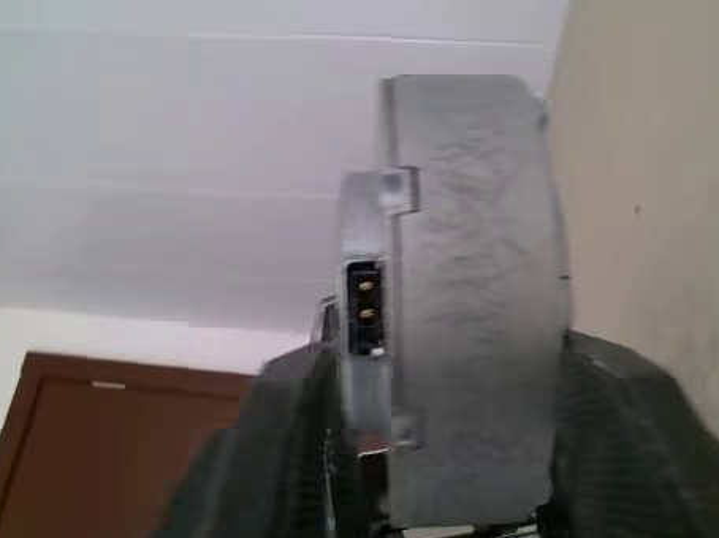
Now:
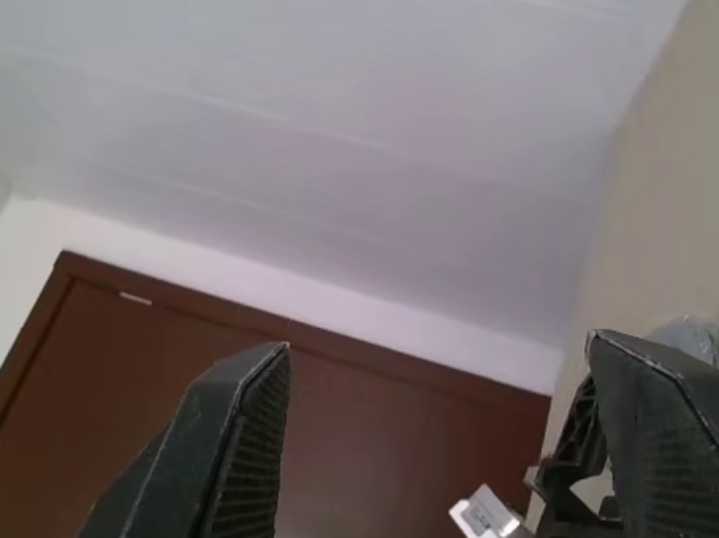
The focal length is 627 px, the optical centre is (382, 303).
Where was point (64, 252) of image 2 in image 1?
[29, 354]
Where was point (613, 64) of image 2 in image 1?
[510, 71]
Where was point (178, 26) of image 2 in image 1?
[91, 115]
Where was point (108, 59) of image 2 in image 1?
[31, 159]
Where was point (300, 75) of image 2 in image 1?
[219, 138]
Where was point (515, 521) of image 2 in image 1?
moved
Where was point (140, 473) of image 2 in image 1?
on the gripper
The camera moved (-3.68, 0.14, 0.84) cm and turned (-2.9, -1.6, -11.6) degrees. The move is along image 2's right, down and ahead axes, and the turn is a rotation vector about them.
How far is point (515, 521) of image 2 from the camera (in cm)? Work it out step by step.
Same point in image 1: it moved, so can't triangulate
Depth ≈ 30.4 cm
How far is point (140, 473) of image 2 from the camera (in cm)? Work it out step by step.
Same point in image 1: it moves with the camera, so can't triangulate
Depth ≈ 6.8 cm
